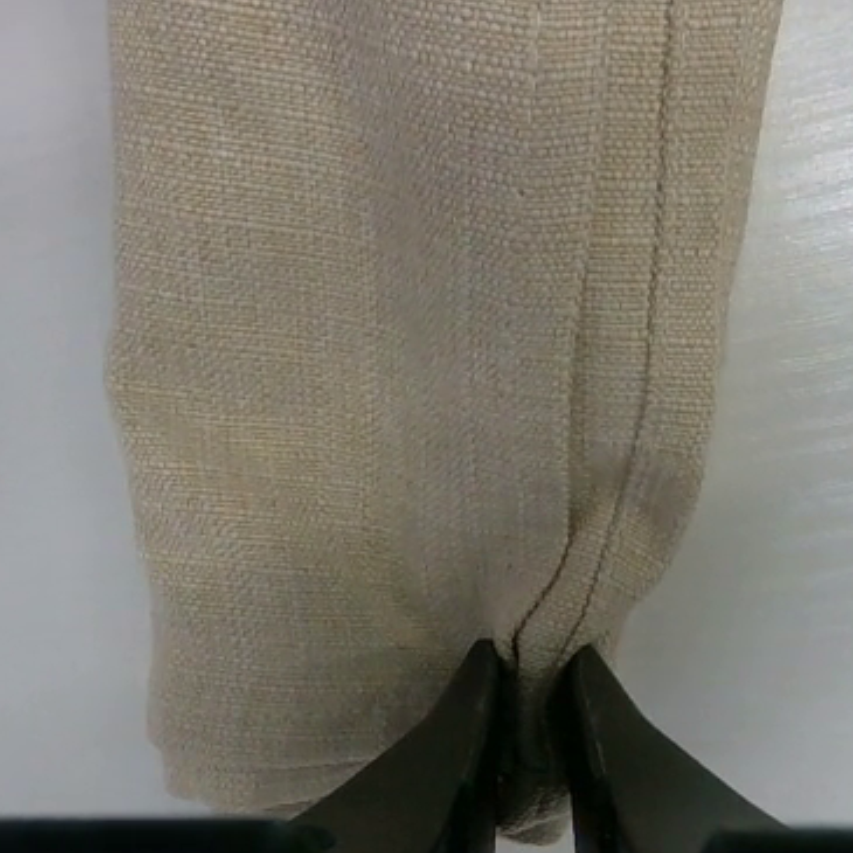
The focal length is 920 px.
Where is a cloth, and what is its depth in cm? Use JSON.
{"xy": [428, 227], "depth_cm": 12.3}
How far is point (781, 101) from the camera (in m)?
0.124
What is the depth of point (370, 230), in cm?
12.7
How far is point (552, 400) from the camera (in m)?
0.125
